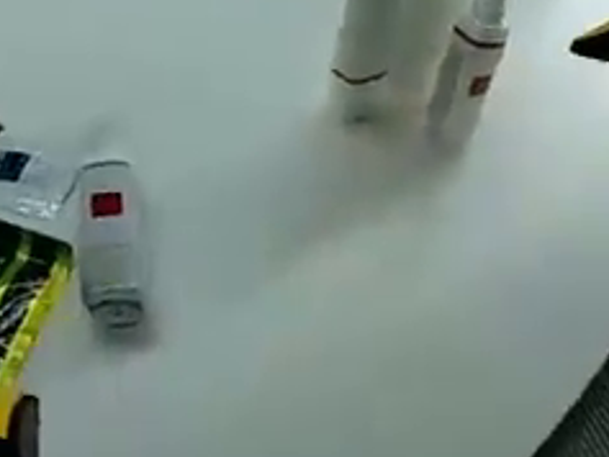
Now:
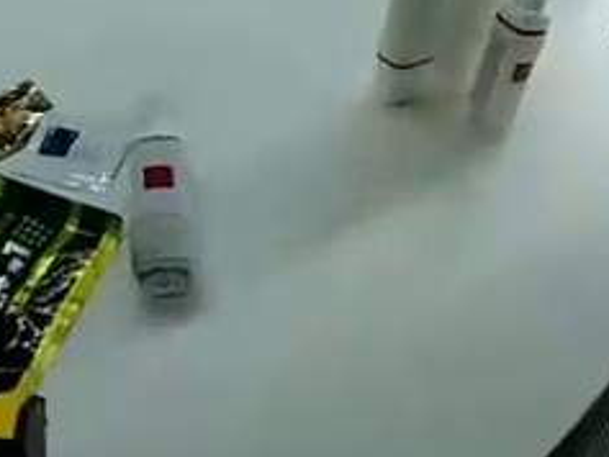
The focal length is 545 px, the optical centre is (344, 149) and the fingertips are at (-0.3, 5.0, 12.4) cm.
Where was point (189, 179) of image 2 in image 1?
[140, 204]
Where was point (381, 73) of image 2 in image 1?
[336, 88]
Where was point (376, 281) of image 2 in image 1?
[334, 304]
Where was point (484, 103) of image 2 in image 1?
[442, 118]
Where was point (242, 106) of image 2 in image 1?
[196, 125]
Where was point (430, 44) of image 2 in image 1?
[385, 59]
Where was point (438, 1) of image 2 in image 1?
[393, 14]
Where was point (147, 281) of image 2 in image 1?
[99, 311]
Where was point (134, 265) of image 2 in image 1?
[85, 297]
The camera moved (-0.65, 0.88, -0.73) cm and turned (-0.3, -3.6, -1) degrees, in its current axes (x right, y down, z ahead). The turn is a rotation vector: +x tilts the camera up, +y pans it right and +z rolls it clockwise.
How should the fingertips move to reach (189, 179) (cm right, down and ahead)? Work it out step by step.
Same point in image 1: (140, 204)
Lens distortion: too large to triangulate
Depth by eye ≈ 29.6 cm
Right of the camera ≈ -8.7 cm
Down from the camera ≈ 1.7 cm
Offset = (right, down, depth) − fingertips = (-8.7, 1.7, 29.6) − (-0.3, 5.0, 12.4) = (-8.4, -3.3, 17.2) cm
Between the fingers? no
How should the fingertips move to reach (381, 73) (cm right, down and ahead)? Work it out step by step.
Same point in image 1: (336, 88)
Lens distortion: small
With the camera's turn undone = (336, 88) rotated by (0.3, 3.6, 1) degrees = (371, 85)
Disparity in y = 85 − 73 = 12 px
Pixels from centre = 85 − 149 = -64 px
Depth = (focal length × move down − pixels from centre × move ahead) ÷ disparity = (545 × 0.88 − (-64) × (-0.73)) ÷ 12 = (479.6 − 46.72) ÷ 12 = 432.88 ÷ 12 = 36.1 cm
Right of the camera = (x − centre x) × depth ÷ focal length = (381 − 344) × 36.1 ÷ 545 = 2.5 cm
Down from the camera = (y − centre y) × depth ÷ focal length = (73 − 149) × 36.1 ÷ 545 = -5.0 cm
Offset = (right, down, depth) − fingertips = (2.5, -5.0, 36.1) − (-0.3, 5.0, 12.4) = (2.8, -10.0, 23.7) cm
Between the fingers? no
